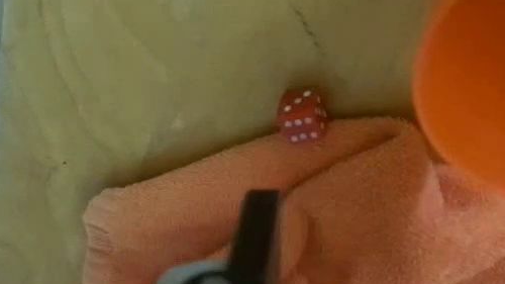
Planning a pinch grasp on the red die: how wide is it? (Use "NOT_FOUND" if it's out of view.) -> 2.0 centimetres
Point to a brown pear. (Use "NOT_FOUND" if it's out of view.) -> NOT_FOUND
